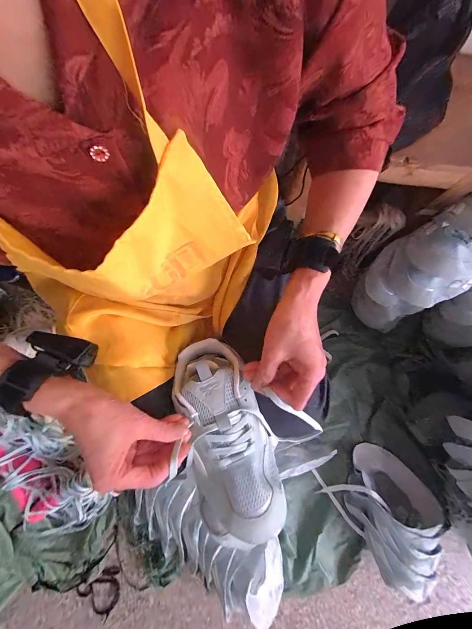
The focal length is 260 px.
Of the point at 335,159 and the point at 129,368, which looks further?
the point at 129,368

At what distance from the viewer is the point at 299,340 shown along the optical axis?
265 mm

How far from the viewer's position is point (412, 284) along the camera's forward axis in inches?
20.29

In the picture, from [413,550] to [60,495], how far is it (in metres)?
0.808

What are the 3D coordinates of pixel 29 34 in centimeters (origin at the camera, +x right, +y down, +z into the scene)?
(-9.9, -13.4, 12.4)

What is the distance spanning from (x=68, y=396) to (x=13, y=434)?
0.541 metres

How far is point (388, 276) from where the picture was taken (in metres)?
0.568

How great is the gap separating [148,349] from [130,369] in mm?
34

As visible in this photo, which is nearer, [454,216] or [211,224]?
[211,224]

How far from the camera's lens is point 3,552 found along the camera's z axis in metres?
0.591

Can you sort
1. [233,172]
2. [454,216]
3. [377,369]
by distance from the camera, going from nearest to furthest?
1. [233,172]
2. [454,216]
3. [377,369]

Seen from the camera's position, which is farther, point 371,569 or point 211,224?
point 371,569

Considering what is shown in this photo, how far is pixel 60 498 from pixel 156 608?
0.384m

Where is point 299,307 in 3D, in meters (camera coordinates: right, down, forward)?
(0.064, -0.007, 0.262)

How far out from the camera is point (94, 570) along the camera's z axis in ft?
2.075

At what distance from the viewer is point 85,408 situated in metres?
0.257

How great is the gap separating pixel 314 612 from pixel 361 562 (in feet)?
0.568

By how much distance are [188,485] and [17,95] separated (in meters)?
0.656

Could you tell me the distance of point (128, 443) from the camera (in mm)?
263

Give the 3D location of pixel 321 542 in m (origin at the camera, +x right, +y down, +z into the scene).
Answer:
(0.220, 0.586, 0.666)

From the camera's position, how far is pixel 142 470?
266 mm

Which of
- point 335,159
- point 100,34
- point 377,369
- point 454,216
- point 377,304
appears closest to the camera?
point 100,34

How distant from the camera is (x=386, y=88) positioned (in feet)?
0.794
